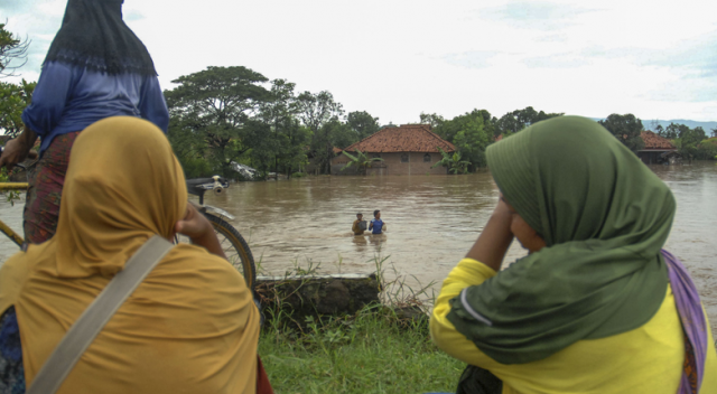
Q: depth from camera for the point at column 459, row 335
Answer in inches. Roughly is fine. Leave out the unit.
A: 64
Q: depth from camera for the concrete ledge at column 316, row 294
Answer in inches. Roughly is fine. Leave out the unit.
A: 126
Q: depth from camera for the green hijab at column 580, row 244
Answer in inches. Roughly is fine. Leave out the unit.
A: 61
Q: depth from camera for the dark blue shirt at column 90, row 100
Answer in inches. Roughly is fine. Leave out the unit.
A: 96
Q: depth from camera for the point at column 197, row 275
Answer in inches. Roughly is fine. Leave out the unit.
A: 65
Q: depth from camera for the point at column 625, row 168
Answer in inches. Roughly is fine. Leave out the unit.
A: 62
